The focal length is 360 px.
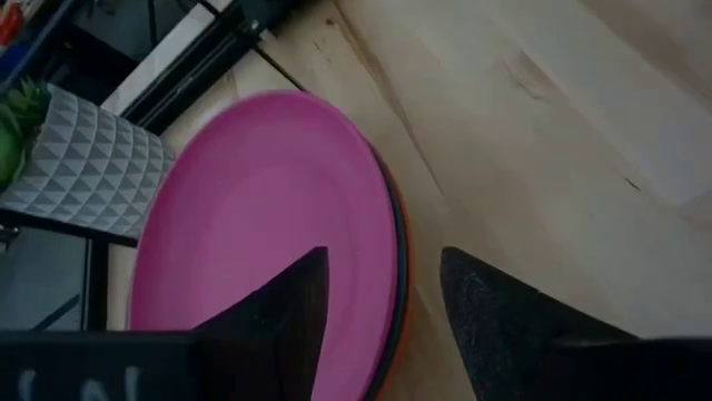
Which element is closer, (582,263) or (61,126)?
(582,263)

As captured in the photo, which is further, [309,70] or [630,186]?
[309,70]

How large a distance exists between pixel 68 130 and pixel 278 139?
0.25m

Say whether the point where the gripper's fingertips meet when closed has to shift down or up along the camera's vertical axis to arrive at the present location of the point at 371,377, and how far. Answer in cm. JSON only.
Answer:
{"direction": "down", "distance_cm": 5.2}

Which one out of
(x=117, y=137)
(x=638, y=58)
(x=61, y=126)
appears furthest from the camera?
(x=117, y=137)

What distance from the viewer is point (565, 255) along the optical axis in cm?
19.1

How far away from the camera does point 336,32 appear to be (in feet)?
1.14

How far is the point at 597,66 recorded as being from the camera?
21.3 cm

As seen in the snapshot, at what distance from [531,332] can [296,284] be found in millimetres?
47

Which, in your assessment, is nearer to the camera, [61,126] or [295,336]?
[295,336]

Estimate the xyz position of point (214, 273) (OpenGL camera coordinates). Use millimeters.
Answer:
(-108, -52, -269)

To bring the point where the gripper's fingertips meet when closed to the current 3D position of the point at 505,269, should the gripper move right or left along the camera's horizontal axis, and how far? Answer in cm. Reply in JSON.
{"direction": "right", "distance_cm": 7.4}

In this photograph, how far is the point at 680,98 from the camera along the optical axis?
0.19m

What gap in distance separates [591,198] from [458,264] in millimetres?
145

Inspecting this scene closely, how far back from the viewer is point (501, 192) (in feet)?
0.72

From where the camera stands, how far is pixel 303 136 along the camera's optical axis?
0.766ft

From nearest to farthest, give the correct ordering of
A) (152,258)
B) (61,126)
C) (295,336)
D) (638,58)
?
(295,336) → (638,58) → (152,258) → (61,126)

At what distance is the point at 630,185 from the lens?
0.19 meters

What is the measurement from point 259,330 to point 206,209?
0.25 m

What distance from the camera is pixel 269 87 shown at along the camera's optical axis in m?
0.38

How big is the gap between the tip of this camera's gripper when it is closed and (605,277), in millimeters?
135

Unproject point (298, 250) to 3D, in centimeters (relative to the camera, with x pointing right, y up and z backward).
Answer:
(-3.9, -3.0, -23.7)

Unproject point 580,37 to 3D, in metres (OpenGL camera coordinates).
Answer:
(0.139, 0.105, -0.224)

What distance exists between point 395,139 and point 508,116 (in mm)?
80

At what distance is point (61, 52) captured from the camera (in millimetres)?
2122

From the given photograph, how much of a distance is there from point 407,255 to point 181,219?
201 mm

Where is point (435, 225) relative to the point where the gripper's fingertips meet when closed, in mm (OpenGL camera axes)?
(40, 5, -124)
